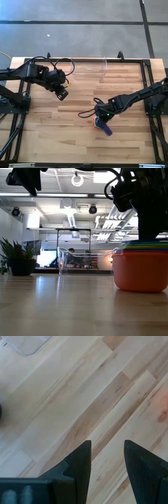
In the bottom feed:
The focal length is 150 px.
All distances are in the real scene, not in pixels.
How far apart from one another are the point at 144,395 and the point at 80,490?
336 mm

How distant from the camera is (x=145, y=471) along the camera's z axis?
0.07 m

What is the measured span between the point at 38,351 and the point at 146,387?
258 mm

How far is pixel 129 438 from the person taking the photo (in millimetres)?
349

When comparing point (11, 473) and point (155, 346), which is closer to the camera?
point (11, 473)

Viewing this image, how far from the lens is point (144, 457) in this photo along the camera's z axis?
0.08 metres

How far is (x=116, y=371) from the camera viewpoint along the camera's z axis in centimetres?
34.9

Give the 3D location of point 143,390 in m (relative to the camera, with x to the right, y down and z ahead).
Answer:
(0.144, -0.072, 0.355)

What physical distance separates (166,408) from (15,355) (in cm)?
36.4

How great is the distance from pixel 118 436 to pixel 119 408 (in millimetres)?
65

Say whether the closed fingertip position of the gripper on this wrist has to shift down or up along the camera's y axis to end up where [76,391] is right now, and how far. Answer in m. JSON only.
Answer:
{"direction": "up", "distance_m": 0.082}

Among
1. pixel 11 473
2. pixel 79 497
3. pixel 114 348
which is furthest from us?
pixel 114 348

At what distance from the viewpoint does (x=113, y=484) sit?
34.2 cm

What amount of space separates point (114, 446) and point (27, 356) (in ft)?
0.90

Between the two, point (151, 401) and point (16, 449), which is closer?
point (16, 449)

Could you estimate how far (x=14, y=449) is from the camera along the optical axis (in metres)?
0.32

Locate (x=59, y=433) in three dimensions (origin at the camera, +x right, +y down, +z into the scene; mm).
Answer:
(-53, 29, 331)

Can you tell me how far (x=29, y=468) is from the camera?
32.2 cm

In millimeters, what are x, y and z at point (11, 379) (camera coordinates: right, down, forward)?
(-148, -84, 323)

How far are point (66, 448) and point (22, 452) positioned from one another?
3.52 inches

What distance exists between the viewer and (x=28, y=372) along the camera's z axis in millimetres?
327

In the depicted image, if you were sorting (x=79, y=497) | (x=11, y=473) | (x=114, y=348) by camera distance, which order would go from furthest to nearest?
(x=114, y=348) → (x=11, y=473) → (x=79, y=497)

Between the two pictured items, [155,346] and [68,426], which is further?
[155,346]

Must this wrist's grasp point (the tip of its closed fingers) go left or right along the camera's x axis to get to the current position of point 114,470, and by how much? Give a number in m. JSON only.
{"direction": "right", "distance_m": 0.051}

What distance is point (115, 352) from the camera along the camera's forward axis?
349 millimetres

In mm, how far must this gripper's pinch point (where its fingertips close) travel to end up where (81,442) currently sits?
231

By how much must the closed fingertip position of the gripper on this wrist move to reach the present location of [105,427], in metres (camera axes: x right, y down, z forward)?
(0.031, -0.002, 0.235)
